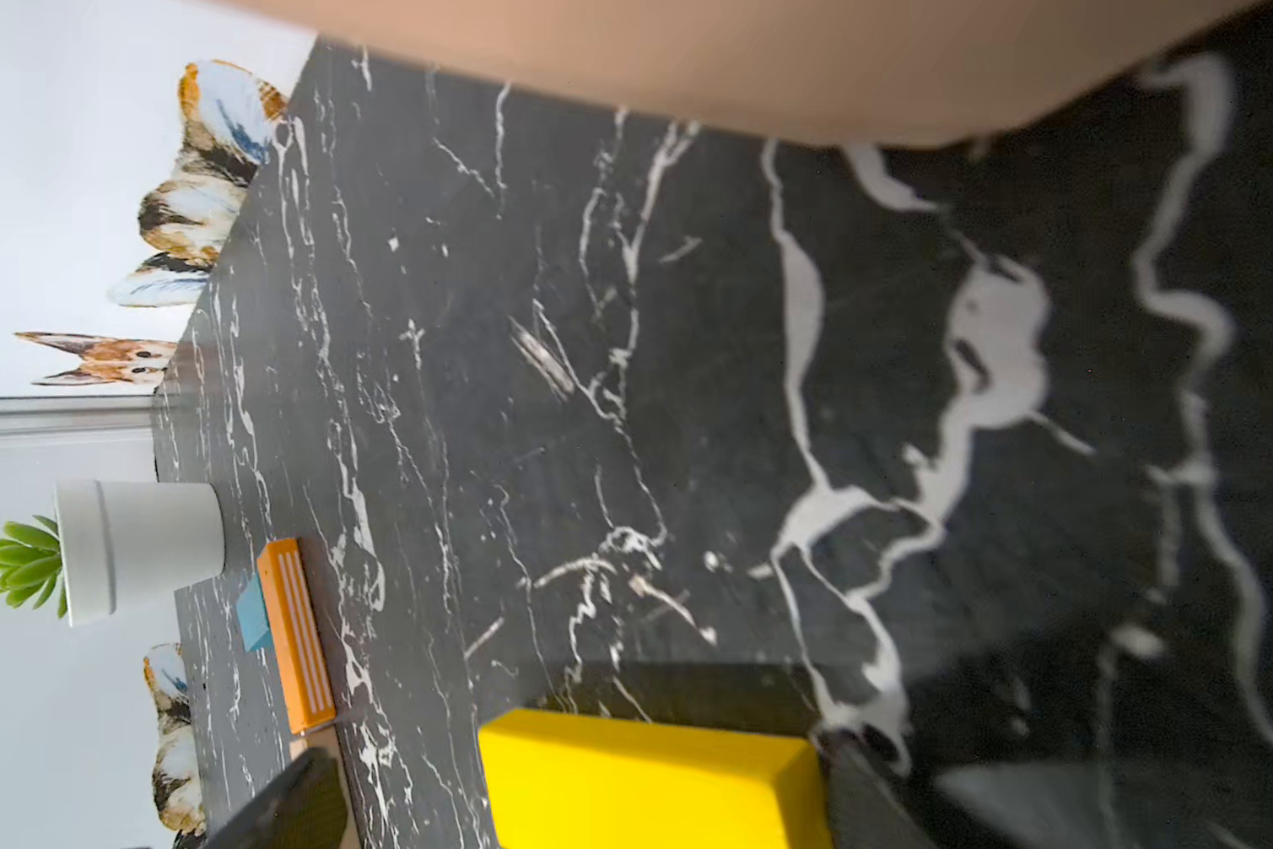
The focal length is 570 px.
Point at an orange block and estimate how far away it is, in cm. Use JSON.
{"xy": [305, 684], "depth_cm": 26.5}
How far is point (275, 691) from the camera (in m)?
0.34
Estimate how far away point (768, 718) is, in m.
0.10
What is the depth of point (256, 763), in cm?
39.5
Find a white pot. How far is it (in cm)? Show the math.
Position in the image: (142, 532)
Opposite edges: (135, 482), (148, 600)
Size in the image = √((148 − 135)² + (600 − 482)²) = 119 px
Physical size ≈ 7.7 cm
Distance from the camera = focal length × physical size ÷ size in the image = 570 × 7.7 ÷ 119 = 36.9 cm
